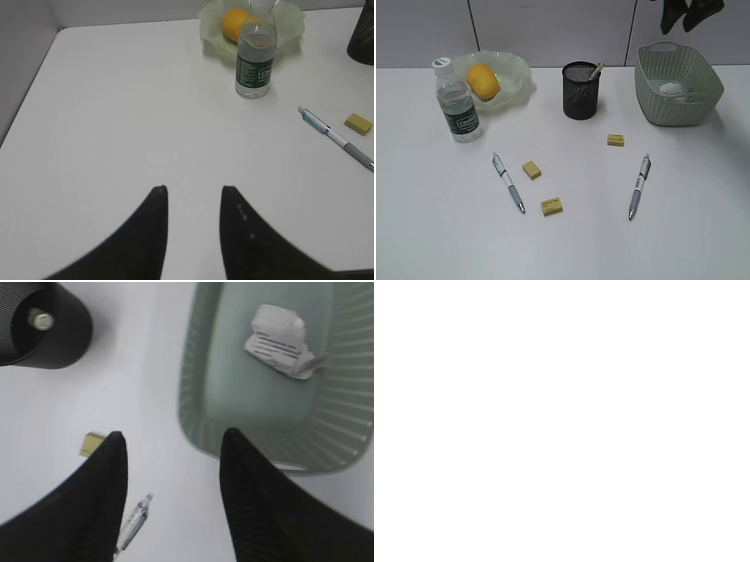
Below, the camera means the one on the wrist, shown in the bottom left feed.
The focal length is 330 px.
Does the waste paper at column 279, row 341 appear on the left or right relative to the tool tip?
Should be right.
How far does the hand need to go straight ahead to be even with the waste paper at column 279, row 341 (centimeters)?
Still 19.1 centimeters.
